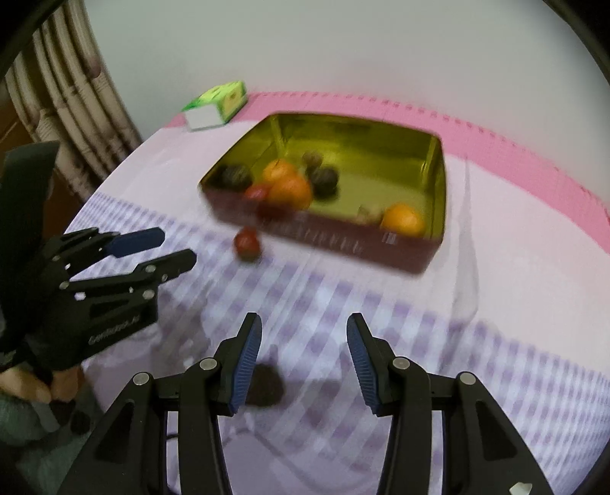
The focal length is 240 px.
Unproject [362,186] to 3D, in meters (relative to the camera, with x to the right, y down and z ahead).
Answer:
(0.068, -0.083, 0.255)

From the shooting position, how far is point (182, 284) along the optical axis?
216mm

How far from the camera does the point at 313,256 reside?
8.41 inches

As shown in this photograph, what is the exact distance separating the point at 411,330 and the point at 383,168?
0.20m

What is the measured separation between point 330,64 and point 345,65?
1.30 inches

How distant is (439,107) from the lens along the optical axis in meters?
0.33

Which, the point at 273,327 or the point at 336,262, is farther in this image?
the point at 336,262

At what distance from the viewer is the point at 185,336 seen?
0.614 feet

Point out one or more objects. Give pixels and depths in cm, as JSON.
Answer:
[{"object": "dark fruit", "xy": [265, 385], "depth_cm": 15.9}]

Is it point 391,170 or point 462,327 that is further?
point 391,170

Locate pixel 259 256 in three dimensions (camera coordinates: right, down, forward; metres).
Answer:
(-0.041, -0.002, 0.218)

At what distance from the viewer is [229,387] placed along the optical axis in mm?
67

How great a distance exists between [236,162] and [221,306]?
0.18 m

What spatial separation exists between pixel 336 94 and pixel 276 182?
0.35 meters

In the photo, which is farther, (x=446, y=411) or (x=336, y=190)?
(x=336, y=190)

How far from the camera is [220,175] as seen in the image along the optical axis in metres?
0.25

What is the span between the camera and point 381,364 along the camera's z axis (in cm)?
7.6

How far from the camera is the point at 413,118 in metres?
0.33
